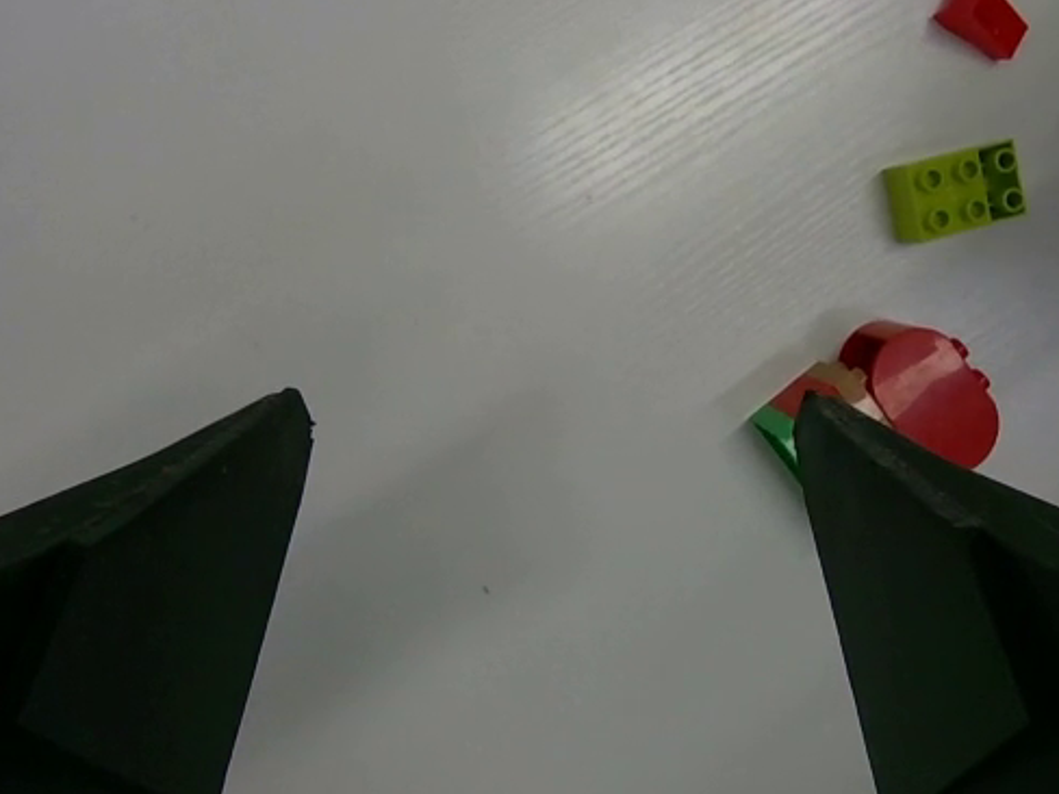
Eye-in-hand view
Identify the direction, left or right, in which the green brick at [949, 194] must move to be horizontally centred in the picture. left
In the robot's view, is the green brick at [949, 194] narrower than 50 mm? yep
